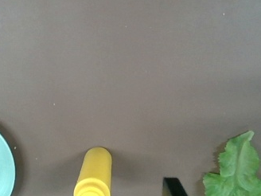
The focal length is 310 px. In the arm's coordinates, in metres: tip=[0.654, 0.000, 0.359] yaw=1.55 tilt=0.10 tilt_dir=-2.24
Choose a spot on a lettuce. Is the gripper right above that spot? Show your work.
Lettuce: at (239, 182)
Going straight down, the gripper lands at: (103, 95)
Gap right in the image ~ 0.223 m
Gap up in the image ~ -0.144 m
Image right, in the arm's axes = (cos(yaw), sin(yaw)) = (cos(1.55), sin(1.55)) = (0.021, 1.000)
Image up, in the arm's axes = (-sin(yaw), cos(yaw)) = (-1.000, 0.021)
Move = gap right * image right + gap up * image up = 0.223 * (0.021, 1.000) + (-0.144) * (-1.000, 0.021) = (0.149, 0.220) m
Goal = tip + move = (0.654, 0.000) + (0.149, 0.220) = (0.803, 0.220) m
Length of the move = sqrt(0.149**2 + 0.220**2) = 0.266 m
Lined up (within 0.02 m)? 0.266 >= 0.02, so no
